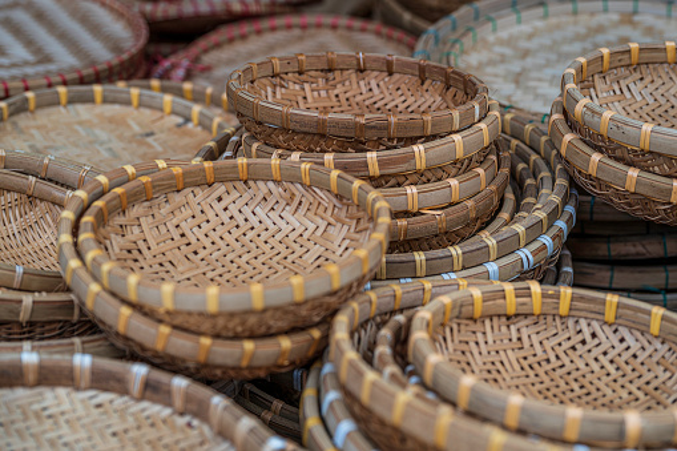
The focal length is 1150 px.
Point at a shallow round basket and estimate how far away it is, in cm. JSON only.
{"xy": [233, 236], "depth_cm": 108.9}
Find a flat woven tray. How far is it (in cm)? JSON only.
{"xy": [277, 41], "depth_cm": 174.4}
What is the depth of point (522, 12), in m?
1.616
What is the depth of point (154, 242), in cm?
105.3
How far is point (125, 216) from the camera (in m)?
1.048
